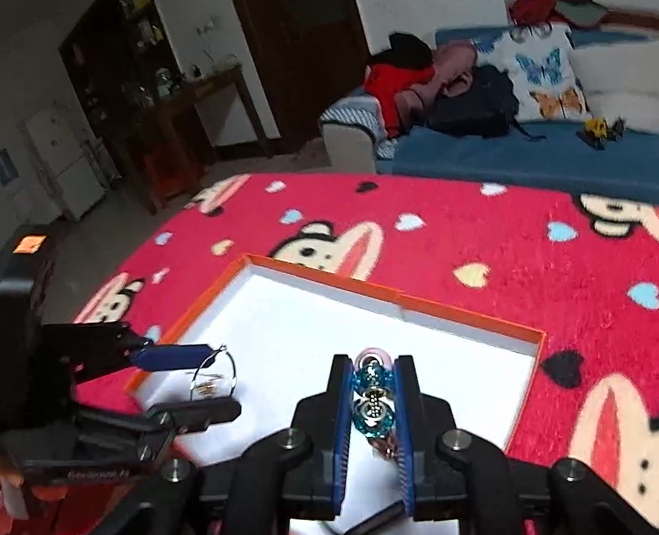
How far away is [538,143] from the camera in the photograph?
111.0 cm

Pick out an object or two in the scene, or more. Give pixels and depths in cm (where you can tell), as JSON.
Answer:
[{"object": "red blanket", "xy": [618, 333], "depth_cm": 21.1}, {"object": "beaded bracelet", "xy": [372, 398]}]

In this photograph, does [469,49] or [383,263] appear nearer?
[383,263]

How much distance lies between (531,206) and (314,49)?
2.300 m

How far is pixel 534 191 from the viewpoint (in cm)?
36.7

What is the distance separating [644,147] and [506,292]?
4.052ft

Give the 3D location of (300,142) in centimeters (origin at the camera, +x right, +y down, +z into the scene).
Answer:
(-22.9, -93.4, 269.1)

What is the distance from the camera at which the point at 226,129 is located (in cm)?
286.7

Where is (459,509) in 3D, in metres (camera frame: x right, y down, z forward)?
(0.026, 0.051, 0.063)

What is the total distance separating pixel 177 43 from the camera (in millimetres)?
2448

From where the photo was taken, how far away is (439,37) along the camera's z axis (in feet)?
4.957

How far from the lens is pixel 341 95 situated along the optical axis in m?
2.329

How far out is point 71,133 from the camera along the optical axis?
3.445 m

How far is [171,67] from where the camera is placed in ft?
8.682

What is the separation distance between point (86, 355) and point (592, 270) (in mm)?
387

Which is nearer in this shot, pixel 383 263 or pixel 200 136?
pixel 383 263

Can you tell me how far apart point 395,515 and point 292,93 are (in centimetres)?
272.9

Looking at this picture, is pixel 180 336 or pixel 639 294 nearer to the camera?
pixel 639 294
